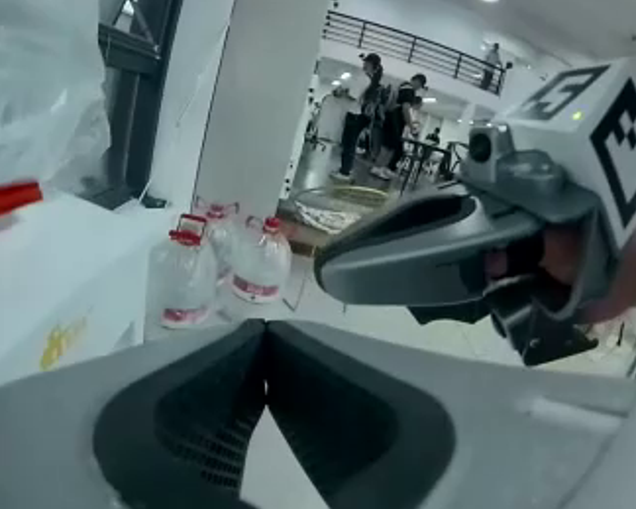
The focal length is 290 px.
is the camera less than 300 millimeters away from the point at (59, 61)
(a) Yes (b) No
a
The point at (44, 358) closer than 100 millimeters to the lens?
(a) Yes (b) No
b
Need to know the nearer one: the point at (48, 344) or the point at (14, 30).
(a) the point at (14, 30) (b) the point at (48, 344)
a
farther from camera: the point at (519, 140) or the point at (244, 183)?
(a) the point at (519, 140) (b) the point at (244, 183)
b
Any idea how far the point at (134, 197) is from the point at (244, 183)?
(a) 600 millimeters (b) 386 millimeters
a
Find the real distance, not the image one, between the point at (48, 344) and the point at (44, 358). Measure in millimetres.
10 millimeters
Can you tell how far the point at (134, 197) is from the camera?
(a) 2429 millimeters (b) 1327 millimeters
b
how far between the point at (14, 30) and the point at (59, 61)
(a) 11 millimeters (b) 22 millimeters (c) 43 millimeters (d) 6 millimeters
c
